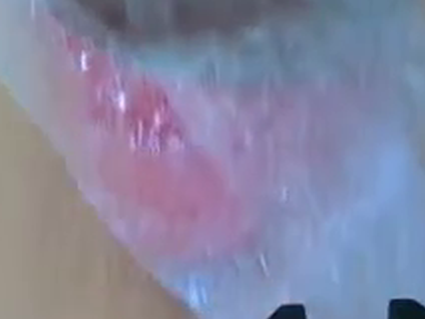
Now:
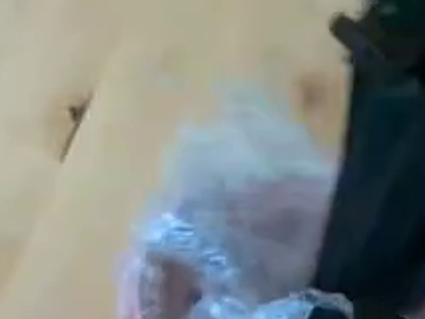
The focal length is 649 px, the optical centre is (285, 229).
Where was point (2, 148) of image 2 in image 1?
out of view
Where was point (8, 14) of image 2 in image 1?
out of view
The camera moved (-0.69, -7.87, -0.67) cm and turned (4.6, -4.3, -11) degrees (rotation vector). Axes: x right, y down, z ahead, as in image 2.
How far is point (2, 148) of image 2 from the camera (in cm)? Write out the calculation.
Same point in image 1: out of view, so can't triangulate
Estimated depth ~ 28.3 cm
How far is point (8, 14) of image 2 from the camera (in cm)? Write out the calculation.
Same point in image 1: out of view, so can't triangulate
Estimated depth ~ 31.4 cm
